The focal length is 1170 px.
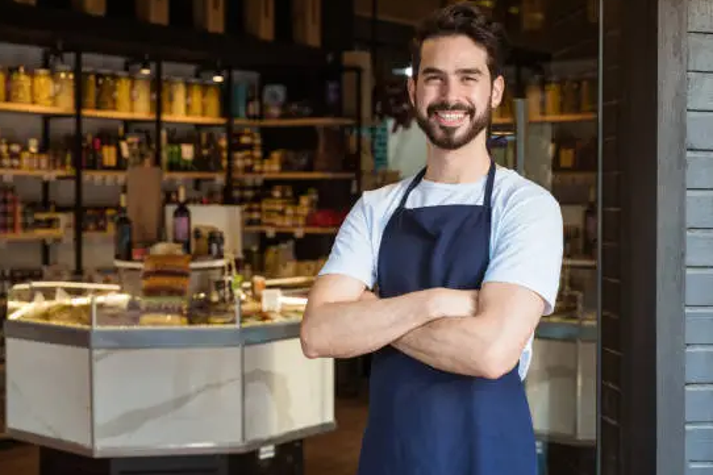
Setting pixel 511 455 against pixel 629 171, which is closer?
pixel 511 455

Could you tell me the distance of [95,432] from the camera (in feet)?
16.7

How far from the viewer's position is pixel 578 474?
137 inches

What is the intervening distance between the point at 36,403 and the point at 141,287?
760 millimetres

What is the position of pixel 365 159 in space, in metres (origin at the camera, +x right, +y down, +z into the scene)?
(0.07, -0.65, 9.80)

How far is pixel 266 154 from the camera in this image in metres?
9.94

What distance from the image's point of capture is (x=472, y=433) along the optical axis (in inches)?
90.4

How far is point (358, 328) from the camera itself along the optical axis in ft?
7.61

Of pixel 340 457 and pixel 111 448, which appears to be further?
pixel 340 457

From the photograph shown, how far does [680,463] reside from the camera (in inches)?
123

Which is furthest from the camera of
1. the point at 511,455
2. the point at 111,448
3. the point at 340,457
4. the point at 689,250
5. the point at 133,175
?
the point at 340,457

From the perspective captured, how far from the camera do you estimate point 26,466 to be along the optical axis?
23.2 feet

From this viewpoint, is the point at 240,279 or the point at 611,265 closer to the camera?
the point at 611,265

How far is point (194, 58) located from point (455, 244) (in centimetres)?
688

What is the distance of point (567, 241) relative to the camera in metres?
3.44

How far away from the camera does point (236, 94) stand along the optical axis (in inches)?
373

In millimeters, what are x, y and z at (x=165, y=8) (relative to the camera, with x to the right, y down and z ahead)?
(-1371, -1639, 8368)

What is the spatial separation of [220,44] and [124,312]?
413 centimetres

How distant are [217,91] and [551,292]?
7.30m

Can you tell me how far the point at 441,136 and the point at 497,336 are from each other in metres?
0.41

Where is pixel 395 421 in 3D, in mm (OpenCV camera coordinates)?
(78, 371, 2362)

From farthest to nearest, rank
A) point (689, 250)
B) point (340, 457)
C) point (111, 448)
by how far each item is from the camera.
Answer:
1. point (340, 457)
2. point (111, 448)
3. point (689, 250)

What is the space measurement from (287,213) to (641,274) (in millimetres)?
6479
